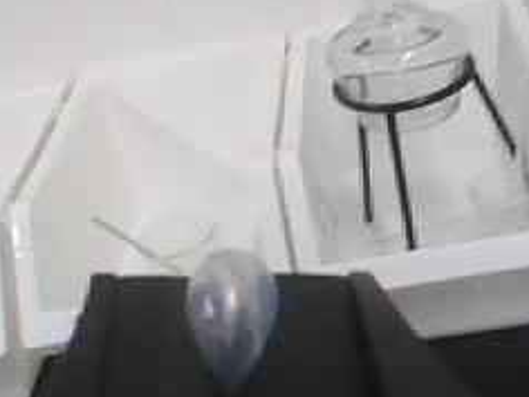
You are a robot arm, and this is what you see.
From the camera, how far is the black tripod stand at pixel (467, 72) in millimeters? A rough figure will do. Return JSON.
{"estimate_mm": 585}
